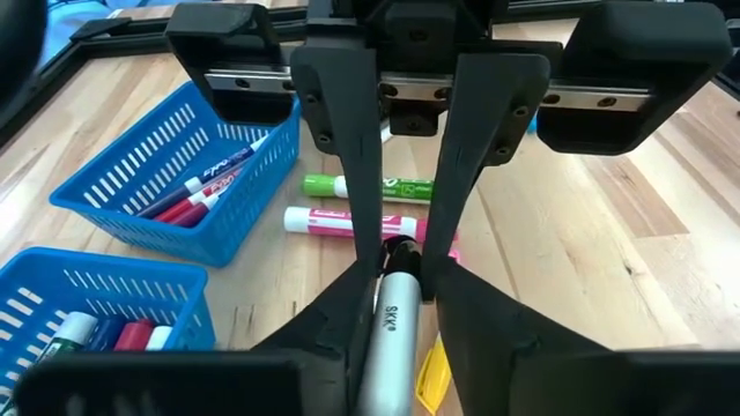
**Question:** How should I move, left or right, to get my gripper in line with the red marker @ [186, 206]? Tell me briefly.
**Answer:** Measured against the claw, the red marker @ [186, 206] lies left.

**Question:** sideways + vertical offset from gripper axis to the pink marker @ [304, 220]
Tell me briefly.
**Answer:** It's 5.8 cm to the left and 4.0 cm down.

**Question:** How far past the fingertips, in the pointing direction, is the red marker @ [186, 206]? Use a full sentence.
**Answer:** The along-axis distance from the fingertips to the red marker @ [186, 206] works out to 17.0 cm.

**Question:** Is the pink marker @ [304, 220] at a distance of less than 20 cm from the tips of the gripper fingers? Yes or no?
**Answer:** yes

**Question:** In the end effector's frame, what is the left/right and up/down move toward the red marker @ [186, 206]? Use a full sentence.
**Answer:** It's 15.1 cm to the left and 3.7 cm down in the gripper's frame.

